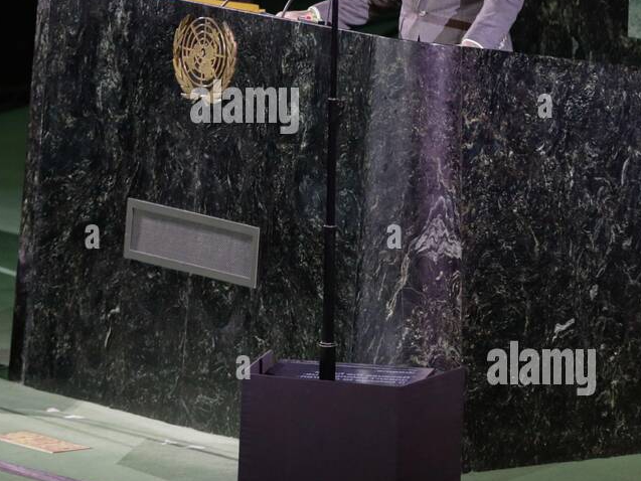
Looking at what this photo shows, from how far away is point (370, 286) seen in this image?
9549mm

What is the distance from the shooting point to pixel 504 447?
9.83 meters

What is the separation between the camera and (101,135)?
11.0 metres

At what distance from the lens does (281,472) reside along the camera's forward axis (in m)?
9.01

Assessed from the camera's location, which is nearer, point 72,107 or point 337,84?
point 337,84

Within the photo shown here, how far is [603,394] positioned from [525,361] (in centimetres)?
42

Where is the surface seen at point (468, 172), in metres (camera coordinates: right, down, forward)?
(0.37, -0.17, 9.48)

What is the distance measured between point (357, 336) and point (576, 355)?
694mm

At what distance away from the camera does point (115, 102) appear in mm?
10929

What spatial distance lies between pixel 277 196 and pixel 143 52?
91 centimetres

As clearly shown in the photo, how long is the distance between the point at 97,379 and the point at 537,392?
1.71 m

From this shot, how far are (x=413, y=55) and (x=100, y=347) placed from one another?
6.69ft

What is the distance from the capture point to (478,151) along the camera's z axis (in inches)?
374

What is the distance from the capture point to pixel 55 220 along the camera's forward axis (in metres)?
11.2

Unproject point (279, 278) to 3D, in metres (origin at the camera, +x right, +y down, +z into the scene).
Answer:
(-0.11, 0.10, 10.02)

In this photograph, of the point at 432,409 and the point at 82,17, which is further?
the point at 82,17

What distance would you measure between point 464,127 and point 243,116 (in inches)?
37.6

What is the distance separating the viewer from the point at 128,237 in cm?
1078

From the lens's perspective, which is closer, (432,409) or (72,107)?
(432,409)

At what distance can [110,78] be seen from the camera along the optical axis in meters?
11.0

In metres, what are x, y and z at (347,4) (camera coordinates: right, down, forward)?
(0.08, -0.67, 10.58)
